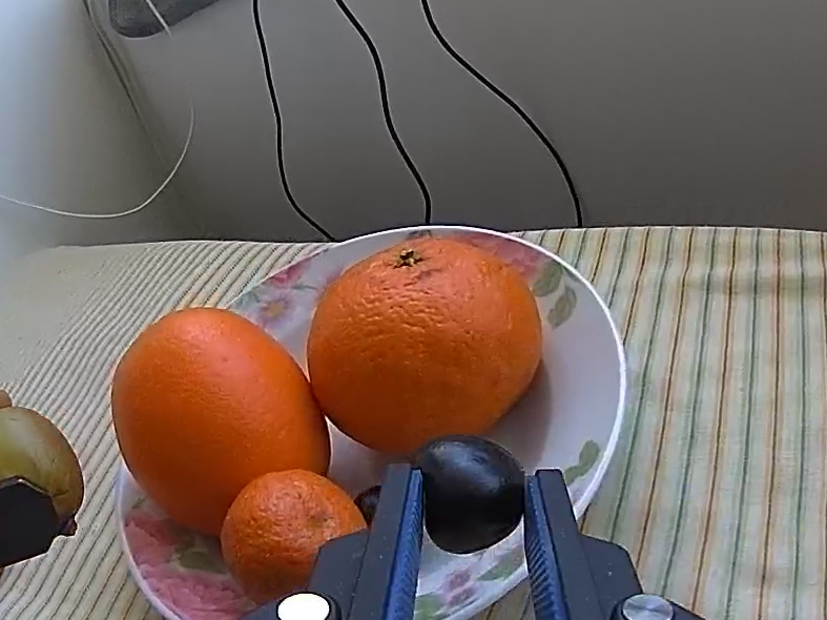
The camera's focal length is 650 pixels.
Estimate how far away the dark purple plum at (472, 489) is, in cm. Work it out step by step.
Physical size ≈ 2.3 cm
Edges: (460, 435), (486, 549)
Size in pixels = sqrt((486 - 460)^2 + (549 - 435)^2) = 117 px
Depth = focal length * physical size / size in pixels = 650 * 2.3 / 117 = 12.8 cm
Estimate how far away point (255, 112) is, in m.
0.49
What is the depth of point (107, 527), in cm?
22.7
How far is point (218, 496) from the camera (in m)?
0.17
